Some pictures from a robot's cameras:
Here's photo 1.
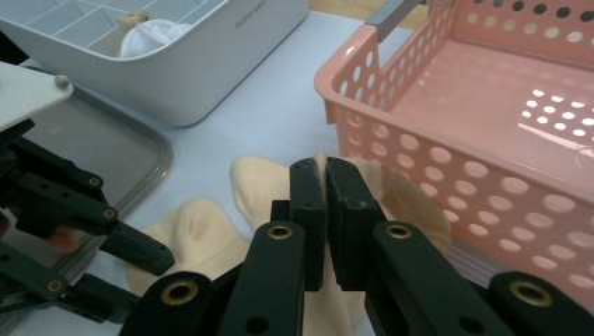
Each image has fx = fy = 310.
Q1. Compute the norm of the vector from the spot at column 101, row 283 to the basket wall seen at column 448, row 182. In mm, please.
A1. Close to 179 mm.

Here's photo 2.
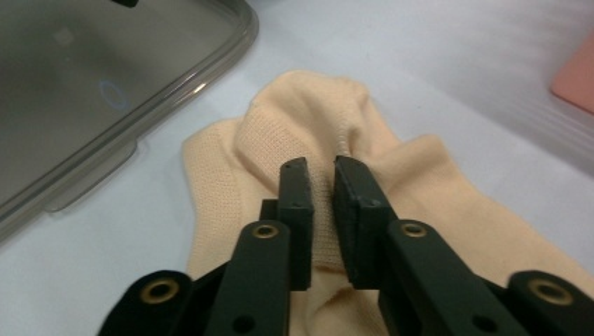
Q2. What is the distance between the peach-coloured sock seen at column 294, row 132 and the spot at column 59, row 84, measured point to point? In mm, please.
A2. Roughly 137 mm in a straight line.

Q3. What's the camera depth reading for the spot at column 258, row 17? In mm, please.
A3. Close to 176 mm.

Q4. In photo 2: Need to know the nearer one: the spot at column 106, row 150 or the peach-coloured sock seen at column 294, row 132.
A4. The peach-coloured sock seen at column 294, row 132 is nearer the lens.

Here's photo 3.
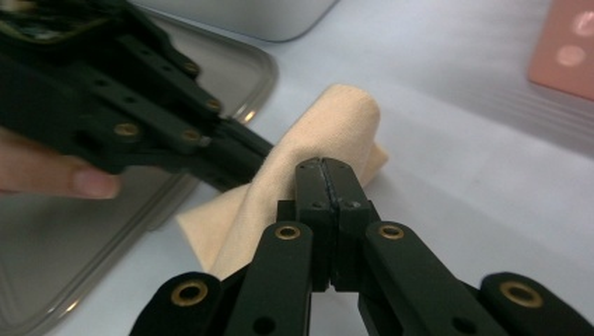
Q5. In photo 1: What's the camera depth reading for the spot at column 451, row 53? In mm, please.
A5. Estimated at 276 mm.

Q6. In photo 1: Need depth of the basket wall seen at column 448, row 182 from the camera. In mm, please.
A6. It's 146 mm away.

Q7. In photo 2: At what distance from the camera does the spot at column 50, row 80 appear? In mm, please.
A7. It's roughly 158 mm from the lens.

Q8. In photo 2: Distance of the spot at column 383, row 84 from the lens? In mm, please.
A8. The camera is 145 mm from the spot at column 383, row 84.

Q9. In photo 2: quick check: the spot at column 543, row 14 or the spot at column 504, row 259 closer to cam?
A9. the spot at column 504, row 259

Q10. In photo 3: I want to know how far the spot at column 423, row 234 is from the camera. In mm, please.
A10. Looks like 132 mm.

